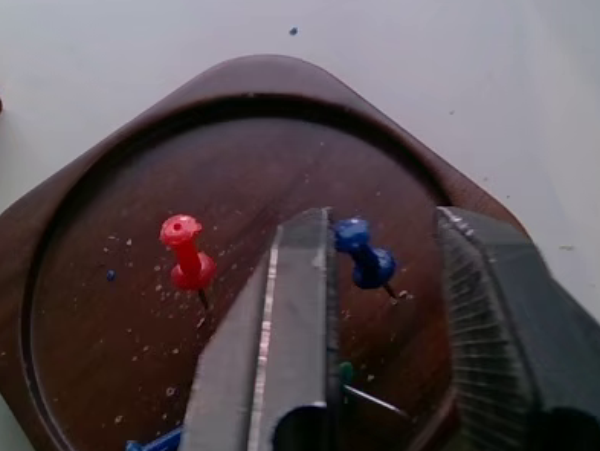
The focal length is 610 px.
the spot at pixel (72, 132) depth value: 6.1 in
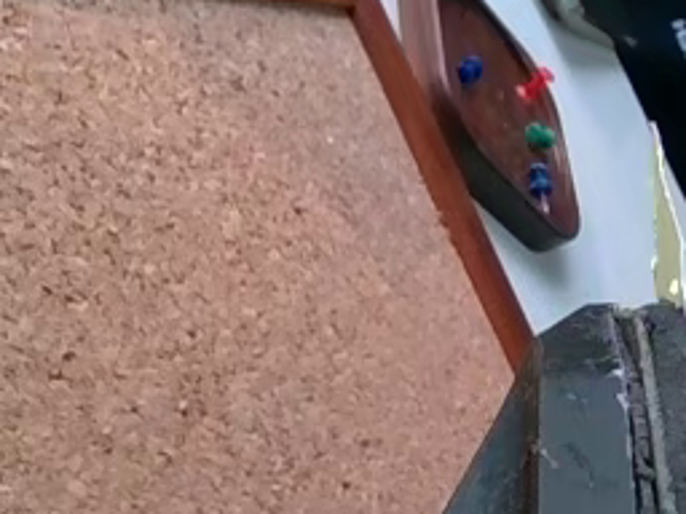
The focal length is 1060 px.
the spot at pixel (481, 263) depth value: 11.4 in
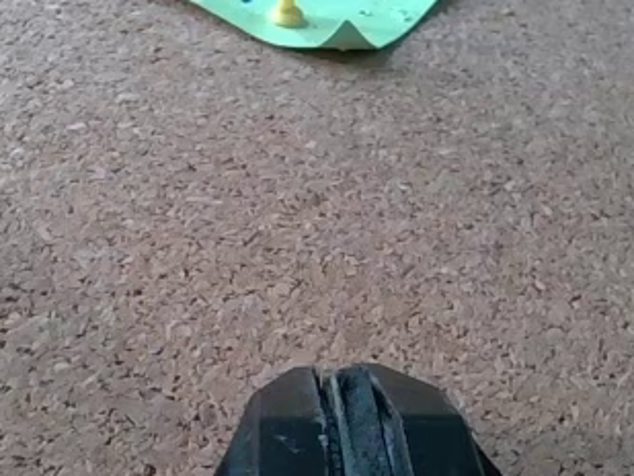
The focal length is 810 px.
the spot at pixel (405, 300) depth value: 5.1 in
